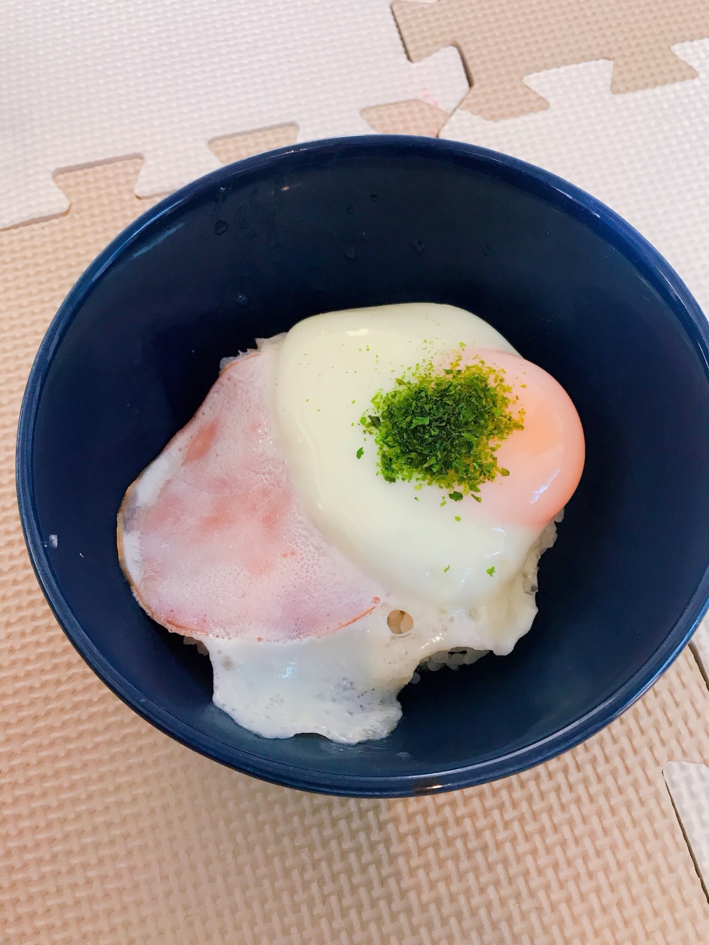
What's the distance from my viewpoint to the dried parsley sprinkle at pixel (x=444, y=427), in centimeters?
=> Close to 19.7 cm.
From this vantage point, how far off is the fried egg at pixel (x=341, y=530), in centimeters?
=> Roughly 20.4 cm from the viewpoint.
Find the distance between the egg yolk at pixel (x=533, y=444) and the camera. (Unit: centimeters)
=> Its depth is about 20.4 cm.
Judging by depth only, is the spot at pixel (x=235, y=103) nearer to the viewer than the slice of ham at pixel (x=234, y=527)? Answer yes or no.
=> no
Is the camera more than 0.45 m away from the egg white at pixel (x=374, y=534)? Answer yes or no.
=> no
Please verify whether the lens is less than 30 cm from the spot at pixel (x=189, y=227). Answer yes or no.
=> yes
